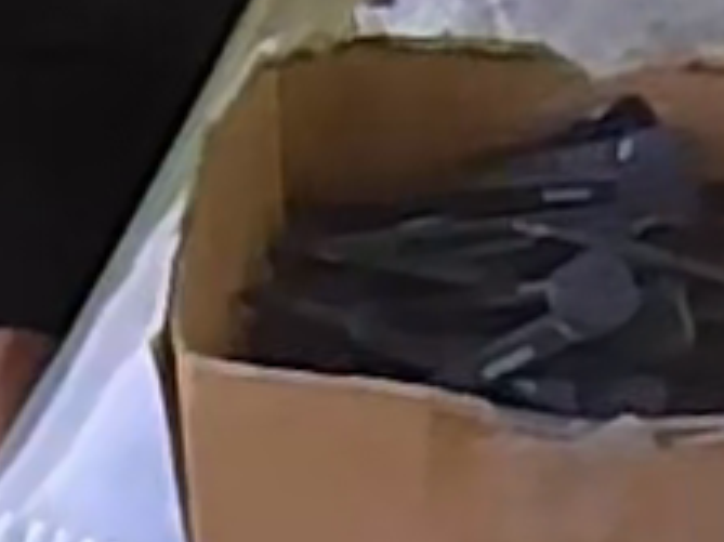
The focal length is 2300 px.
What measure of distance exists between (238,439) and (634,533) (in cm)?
8.4

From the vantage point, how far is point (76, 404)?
54.4 centimetres

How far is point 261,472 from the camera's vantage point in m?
0.477

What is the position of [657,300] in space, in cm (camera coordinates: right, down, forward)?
(6.3, 0.6, 48.9)

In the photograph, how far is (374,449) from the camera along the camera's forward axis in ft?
1.524

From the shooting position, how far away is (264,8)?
68.6 cm

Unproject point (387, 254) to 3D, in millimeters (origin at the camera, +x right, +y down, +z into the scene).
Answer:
(6, -4, 517)

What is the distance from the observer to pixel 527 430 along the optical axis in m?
0.453

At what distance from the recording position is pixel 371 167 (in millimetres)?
549

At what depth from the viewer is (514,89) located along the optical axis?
1.781 ft

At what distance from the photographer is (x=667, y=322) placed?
19.19 inches

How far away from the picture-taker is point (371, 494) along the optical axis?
1.558 feet

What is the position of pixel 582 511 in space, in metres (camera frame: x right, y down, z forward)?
(0.045, 0.049, 0.468)
